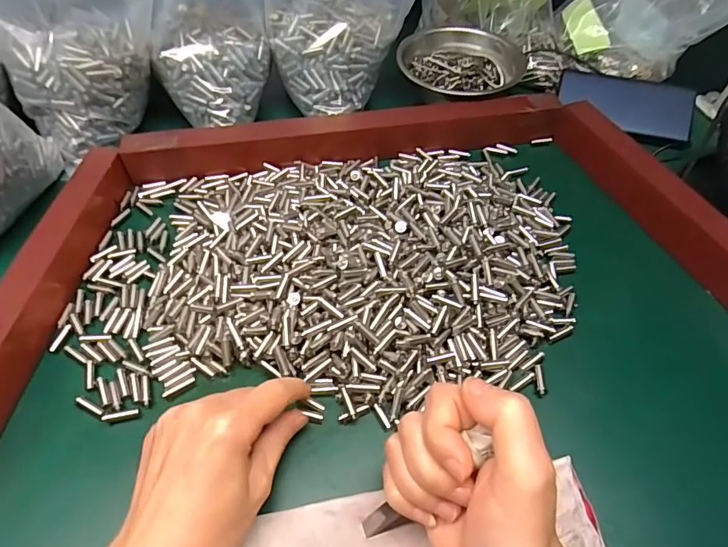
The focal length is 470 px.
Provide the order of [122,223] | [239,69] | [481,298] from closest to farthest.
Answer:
[481,298] < [122,223] < [239,69]

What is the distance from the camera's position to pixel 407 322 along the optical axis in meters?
0.312

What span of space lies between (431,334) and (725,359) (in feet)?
0.759

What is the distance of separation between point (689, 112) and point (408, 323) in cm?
37.0

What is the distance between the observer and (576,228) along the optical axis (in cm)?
46.7

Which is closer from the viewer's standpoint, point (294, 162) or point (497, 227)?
point (497, 227)

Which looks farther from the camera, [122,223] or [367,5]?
[367,5]

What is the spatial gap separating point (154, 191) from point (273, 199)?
0.115m

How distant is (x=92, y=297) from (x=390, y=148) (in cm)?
28.1

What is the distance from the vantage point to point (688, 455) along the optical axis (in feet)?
1.325

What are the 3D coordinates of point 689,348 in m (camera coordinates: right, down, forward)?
(0.262, 0.060, 0.381)

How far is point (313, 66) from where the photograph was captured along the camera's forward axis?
43.8 centimetres

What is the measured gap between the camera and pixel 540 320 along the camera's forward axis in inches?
12.93

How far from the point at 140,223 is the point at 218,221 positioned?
0.068m

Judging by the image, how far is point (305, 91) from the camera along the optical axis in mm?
453

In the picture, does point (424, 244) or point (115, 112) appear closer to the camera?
point (424, 244)

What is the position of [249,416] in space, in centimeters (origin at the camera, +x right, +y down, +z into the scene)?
(-5.6, 7.0, 23.3)

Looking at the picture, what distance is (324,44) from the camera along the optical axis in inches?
16.84

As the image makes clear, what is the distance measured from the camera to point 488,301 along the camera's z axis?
330 mm

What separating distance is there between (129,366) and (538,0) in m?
0.539

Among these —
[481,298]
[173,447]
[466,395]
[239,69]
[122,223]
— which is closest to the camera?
[466,395]

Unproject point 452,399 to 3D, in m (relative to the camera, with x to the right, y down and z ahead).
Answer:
(0.039, 0.056, 0.210)

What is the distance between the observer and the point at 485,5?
1.688 ft
